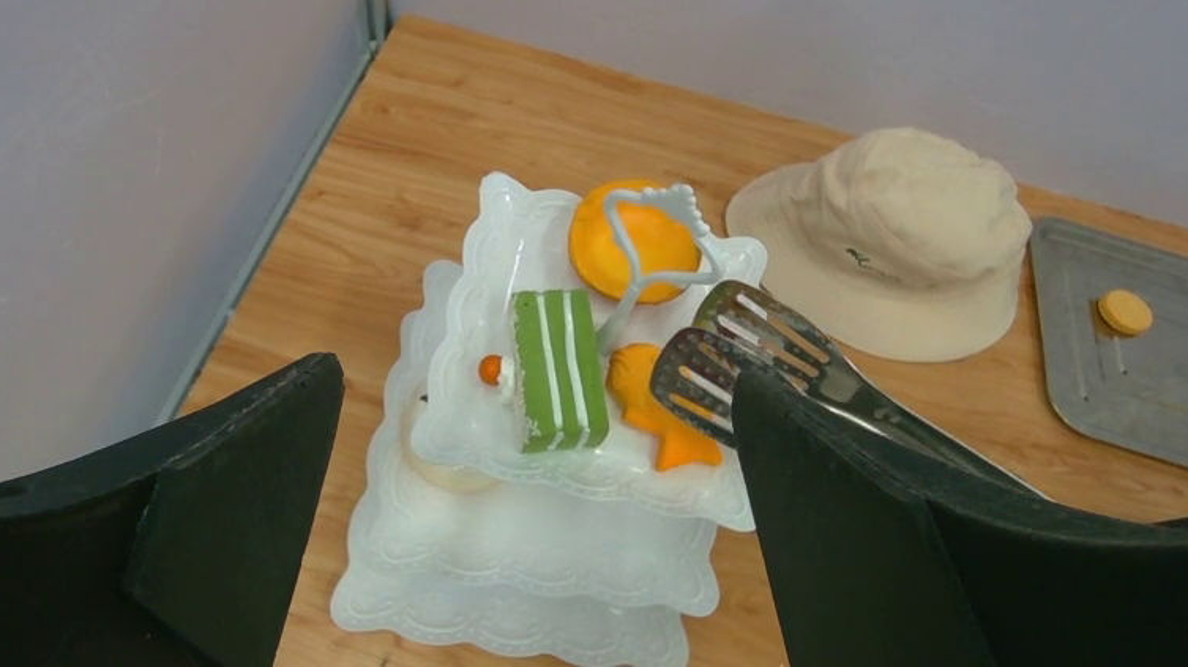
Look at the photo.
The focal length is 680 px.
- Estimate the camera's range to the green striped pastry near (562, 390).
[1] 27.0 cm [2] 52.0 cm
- [1] 27.0 cm
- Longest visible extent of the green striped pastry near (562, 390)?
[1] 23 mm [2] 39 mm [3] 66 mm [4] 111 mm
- [3] 66 mm
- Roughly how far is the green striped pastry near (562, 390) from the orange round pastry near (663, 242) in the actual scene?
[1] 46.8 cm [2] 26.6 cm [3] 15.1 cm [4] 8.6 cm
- [4] 8.6 cm
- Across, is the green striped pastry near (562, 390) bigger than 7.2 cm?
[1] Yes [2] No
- [2] No
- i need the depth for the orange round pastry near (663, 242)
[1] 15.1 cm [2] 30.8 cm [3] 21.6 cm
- [2] 30.8 cm
